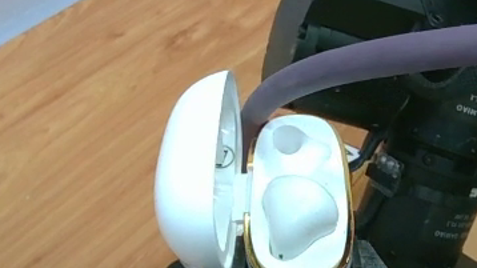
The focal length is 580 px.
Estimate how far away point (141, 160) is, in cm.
49.9
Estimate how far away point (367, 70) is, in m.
0.132
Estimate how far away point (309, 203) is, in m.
0.115
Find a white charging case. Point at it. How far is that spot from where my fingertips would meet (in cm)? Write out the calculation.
Where the fingertips would meet: at (302, 250), depth: about 14.9 cm
White charging case: at (279, 204), depth: about 11.6 cm
Forward = object depth - fingertip depth = 11.6 - 14.9 = -3.3 cm
Right of the fingertips: about -0.4 cm
Down from the fingertips: about -1.3 cm
Distance = sqrt(forward^2 + right^2 + down^2) = sqrt((-3.3)^2 + (-0.4)^2 + (-1.3)^2) = 3.6 cm
